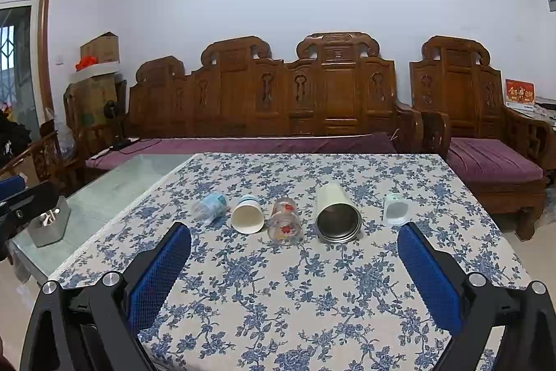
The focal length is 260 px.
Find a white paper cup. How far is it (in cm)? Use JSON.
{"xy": [248, 214], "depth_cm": 52.7}
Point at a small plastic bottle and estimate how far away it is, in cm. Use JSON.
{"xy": [211, 207], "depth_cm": 56.1}
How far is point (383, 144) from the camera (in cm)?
133.0
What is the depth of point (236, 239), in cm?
51.2
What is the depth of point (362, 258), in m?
0.43
